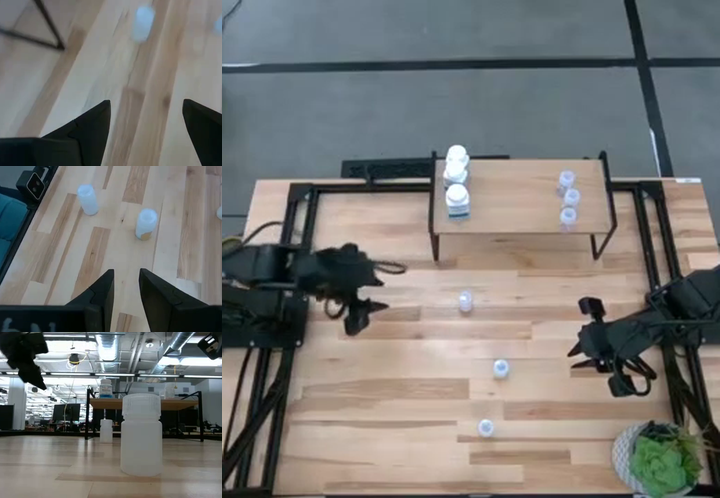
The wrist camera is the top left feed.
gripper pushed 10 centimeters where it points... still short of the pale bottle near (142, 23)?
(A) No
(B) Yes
B
